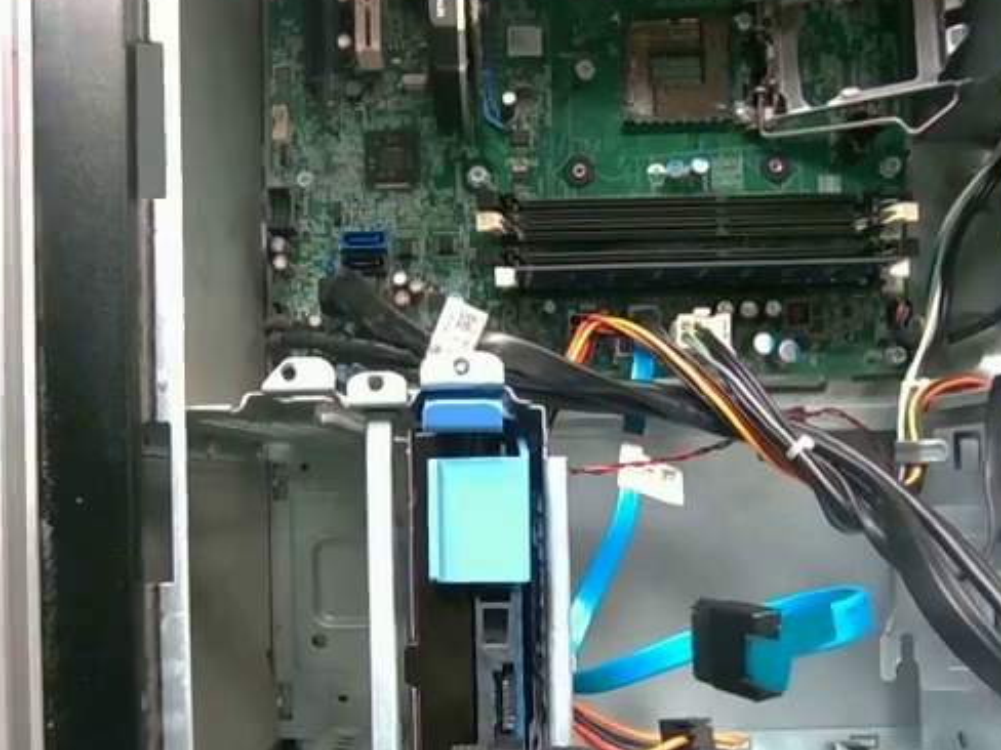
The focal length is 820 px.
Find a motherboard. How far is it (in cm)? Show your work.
Location: (536, 144)
Endpoints: (267, 177), (905, 177)
Apparent span = 905 - 267 = 638 px
Physical span ~ 24.3 cm
Depth = focal length * physical span / apparent span = 820 * 24.3 / 638 = 31.2 cm
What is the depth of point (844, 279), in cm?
29.9
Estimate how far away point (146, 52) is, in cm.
16.0
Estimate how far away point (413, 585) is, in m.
0.175
